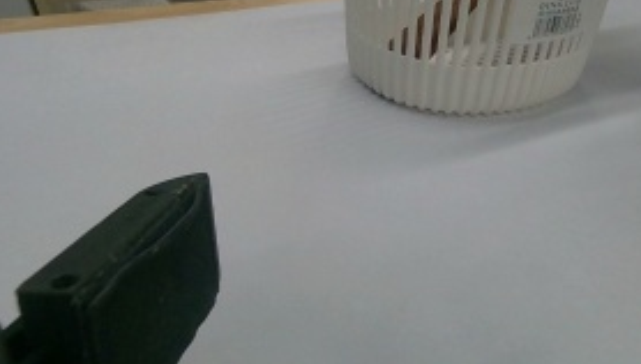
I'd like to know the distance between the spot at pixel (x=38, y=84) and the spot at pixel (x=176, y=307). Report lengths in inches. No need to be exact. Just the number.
11
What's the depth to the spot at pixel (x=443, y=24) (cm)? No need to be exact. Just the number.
23
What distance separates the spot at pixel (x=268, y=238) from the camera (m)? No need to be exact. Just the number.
0.20
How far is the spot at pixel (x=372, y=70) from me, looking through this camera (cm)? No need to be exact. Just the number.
28
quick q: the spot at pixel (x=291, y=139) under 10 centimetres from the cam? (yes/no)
no
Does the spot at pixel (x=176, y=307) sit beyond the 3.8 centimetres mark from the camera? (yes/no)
yes
